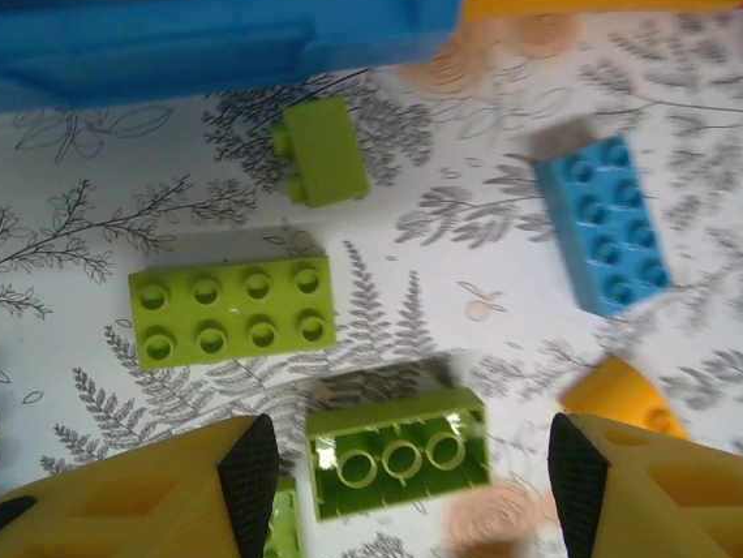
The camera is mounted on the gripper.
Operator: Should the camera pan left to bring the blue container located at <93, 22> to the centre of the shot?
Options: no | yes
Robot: yes
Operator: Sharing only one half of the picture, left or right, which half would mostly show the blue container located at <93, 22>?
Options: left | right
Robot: left
